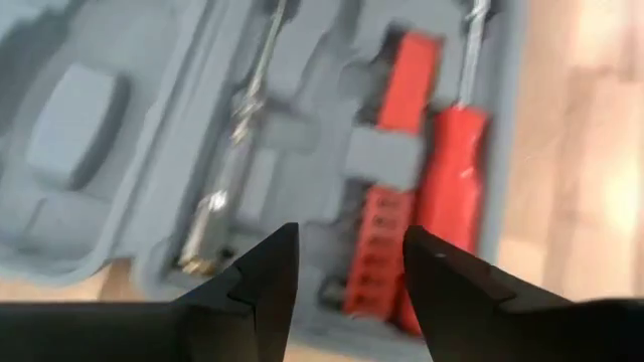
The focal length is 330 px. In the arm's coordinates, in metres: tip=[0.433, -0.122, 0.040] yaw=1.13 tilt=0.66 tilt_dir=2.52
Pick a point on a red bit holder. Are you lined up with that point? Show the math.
Red bit holder: at (377, 241)
Spot straight below the gripper: (342, 247)
Error right in the image: about 0.013 m
Error up in the image: about 0.002 m
Image right, in the arm's axes = (cos(yaw), sin(yaw)) = (cos(1.13), sin(1.13)) = (0.427, 0.904)
Image up, in the arm's axes = (-sin(yaw), cos(yaw)) = (-0.904, 0.427)
Move = error right * image right + error up * image up = 0.013 * (0.427, 0.904) + 0.002 * (-0.904, 0.427) = (0.004, 0.013) m
Target = tip + move = (0.433, -0.122) + (0.004, 0.013) = (0.437, -0.109) m
Length of the move = sqrt(0.004^2 + 0.013^2) = 0.014 m
Lined up (within 0.02 m)? 0.014 < 0.02, so yes
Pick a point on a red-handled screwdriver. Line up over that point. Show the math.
Red-handled screwdriver: at (458, 151)
Spot straight below the gripper: (342, 247)
Error right in the image: about 0.045 m
Error up in the image: about 0.037 m
Image right, in the arm's axes = (cos(yaw), sin(yaw)) = (cos(1.13), sin(1.13)) = (0.427, 0.904)
Image up, in the arm's axes = (-sin(yaw), cos(yaw)) = (-0.904, 0.427)
Move = error right * image right + error up * image up = 0.045 * (0.427, 0.904) + 0.037 * (-0.904, 0.427) = (-0.014, 0.056) m
Target = tip + move = (0.433, -0.122) + (-0.014, 0.056) = (0.419, -0.066) m
Length of the move = sqrt((-0.014)^2 + 0.056^2) = 0.058 m
Lined up to begin with (within 0.02 m)? 0.058 >= 0.02, so no
